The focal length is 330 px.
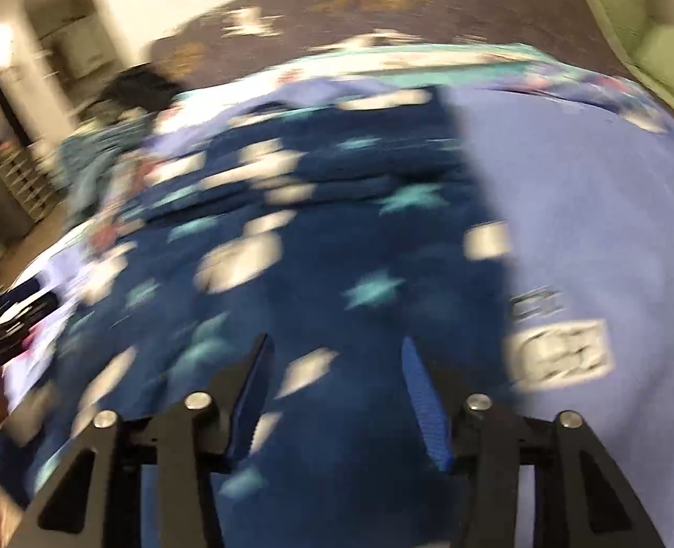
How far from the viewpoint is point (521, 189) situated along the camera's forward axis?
0.758ft

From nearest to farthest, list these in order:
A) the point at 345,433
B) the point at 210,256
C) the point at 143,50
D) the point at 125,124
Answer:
1. the point at 345,433
2. the point at 210,256
3. the point at 125,124
4. the point at 143,50

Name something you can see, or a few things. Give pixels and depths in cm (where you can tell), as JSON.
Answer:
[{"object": "lilac bed sheet", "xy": [625, 218]}, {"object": "navy fleece garment", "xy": [335, 260], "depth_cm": 21.3}]

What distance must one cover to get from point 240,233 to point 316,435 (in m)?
0.177

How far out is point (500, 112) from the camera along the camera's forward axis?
0.316 meters

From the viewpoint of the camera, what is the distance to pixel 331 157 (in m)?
0.266

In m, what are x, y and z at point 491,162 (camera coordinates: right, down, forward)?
(0.143, -0.101, 0.263)

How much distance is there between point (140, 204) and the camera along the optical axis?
0.341 m

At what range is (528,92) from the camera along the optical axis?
355 millimetres

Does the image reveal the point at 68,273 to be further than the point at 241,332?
Yes

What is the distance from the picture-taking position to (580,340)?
14.4 centimetres

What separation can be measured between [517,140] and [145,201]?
1.401ft

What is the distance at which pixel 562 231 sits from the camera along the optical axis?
193 mm

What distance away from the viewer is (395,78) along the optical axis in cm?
66.9

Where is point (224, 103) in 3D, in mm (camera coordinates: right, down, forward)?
(-355, -530, 875)

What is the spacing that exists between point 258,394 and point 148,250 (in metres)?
0.276

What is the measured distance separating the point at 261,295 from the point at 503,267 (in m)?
0.150

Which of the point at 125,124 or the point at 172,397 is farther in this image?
the point at 125,124
